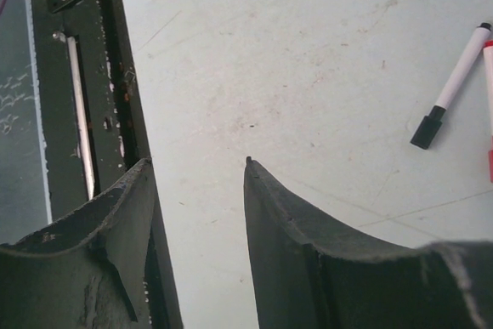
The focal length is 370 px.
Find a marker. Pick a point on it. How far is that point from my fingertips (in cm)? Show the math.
Where the fingertips would meet: pixel (197, 166), depth ≈ 14.9 cm
Marker: pixel (430, 125), depth ≈ 27.6 cm
Forward = object depth − fingertip depth = 27.6 − 14.9 = 12.7 cm
Right of the fingertips ≈ 17.5 cm
Down from the fingertips ≈ -1.7 cm
Distance = √(forward² + right² + down²) = √(12.7² + 17.5² + (-1.7)²) = 21.7 cm
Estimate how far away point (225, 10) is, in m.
0.384
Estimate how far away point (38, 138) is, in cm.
47.7
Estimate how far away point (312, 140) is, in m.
0.325
